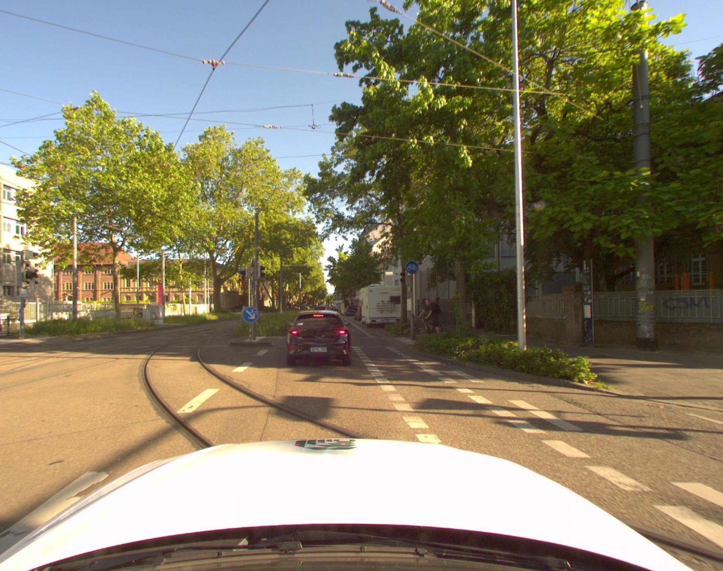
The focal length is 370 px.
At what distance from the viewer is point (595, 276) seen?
15.3m

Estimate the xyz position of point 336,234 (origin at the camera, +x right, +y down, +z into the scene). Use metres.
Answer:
(-1.72, -3.20, 23.90)

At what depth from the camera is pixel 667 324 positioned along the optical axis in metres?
12.1

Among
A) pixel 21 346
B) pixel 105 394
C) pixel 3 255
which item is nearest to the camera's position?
pixel 105 394

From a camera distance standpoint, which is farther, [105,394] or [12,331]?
[12,331]

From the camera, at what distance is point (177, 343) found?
15289 mm

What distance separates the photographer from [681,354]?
1109 cm

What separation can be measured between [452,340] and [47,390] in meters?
10.1

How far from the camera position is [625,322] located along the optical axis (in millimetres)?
12758

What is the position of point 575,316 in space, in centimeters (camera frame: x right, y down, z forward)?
(720, 106, 1356)

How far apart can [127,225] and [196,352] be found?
18.6 meters

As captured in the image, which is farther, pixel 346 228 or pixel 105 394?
pixel 346 228

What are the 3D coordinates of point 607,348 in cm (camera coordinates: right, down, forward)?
(762, 197, 1253)

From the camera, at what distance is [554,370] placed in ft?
26.7

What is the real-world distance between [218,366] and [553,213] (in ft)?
35.7

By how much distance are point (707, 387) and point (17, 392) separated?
12795 millimetres

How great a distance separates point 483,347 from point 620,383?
2.81 m

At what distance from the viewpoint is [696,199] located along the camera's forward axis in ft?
35.7

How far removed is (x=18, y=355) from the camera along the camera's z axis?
11175mm

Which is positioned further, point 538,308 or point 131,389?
point 538,308

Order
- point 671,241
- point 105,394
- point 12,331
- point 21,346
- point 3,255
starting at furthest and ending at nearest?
point 3,255
point 671,241
point 12,331
point 21,346
point 105,394

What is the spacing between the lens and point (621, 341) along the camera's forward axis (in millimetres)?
12763

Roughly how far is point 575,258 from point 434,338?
25.0 feet
